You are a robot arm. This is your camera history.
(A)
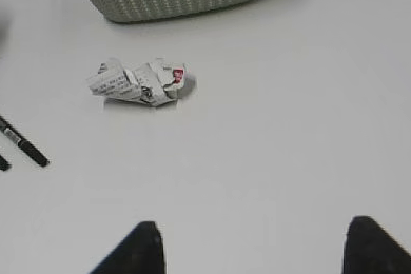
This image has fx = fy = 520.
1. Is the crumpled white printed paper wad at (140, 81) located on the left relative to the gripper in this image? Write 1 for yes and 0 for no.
1
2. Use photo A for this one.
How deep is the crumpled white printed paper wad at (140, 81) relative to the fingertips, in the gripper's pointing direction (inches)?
12.6
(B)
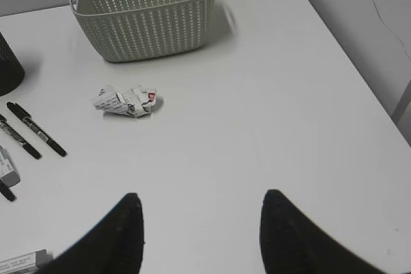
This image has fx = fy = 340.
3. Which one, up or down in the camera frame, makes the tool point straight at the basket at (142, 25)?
up
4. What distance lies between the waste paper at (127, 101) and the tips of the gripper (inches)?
13.4
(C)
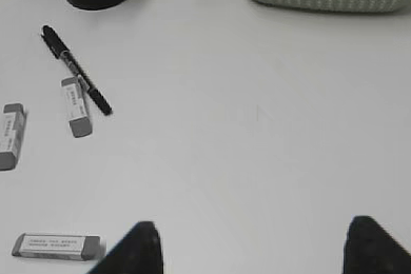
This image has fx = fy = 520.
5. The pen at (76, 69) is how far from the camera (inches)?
18.2
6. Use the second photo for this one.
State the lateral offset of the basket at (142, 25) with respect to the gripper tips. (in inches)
2.9 to the left
